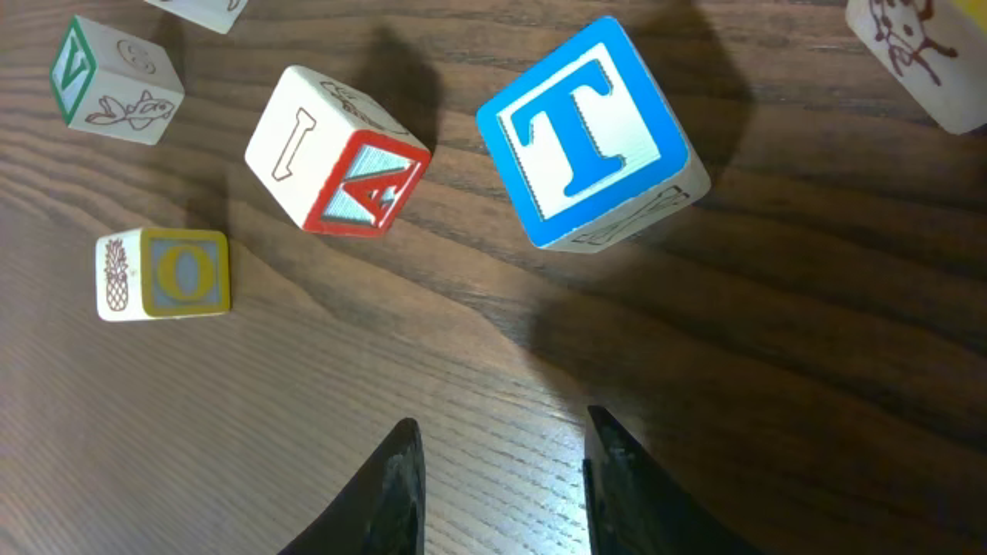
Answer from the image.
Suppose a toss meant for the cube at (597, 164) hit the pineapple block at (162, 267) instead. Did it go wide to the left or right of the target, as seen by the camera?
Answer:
left
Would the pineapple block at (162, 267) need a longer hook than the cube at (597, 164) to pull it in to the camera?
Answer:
yes
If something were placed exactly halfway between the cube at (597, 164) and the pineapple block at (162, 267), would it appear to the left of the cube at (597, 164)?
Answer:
yes
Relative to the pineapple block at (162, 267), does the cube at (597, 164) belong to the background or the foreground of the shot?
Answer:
the foreground
